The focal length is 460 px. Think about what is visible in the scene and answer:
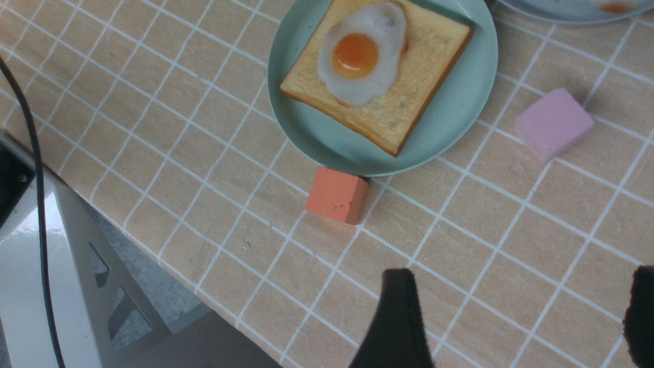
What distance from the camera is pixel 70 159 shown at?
1.513 ft

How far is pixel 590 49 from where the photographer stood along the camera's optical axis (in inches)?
13.59

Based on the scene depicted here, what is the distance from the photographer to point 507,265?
337 millimetres

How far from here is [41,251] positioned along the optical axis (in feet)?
1.488

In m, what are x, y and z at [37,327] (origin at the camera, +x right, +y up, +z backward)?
(-0.306, -0.138, -0.474)

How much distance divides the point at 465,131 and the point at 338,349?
192mm

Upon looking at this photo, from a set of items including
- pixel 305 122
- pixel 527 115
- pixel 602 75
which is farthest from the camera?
pixel 305 122

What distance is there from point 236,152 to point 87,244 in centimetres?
20.7

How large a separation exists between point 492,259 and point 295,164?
6.87 inches

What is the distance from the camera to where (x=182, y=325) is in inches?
24.37

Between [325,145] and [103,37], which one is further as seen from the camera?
[103,37]

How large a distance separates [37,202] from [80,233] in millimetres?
50

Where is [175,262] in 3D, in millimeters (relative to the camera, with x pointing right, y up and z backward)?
(-143, -62, -411)

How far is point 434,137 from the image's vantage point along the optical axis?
1.191 feet

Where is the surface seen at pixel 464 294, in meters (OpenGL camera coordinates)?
(0.093, -0.075, -0.342)

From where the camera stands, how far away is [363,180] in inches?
13.94

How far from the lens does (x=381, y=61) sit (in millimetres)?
360

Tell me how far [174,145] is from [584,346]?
0.370 m

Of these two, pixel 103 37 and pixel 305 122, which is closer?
pixel 305 122

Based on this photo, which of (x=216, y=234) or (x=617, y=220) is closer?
(x=617, y=220)

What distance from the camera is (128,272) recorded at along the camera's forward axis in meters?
0.565

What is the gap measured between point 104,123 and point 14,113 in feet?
0.394

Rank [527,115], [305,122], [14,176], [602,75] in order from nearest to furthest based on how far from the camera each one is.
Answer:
[527,115], [602,75], [305,122], [14,176]
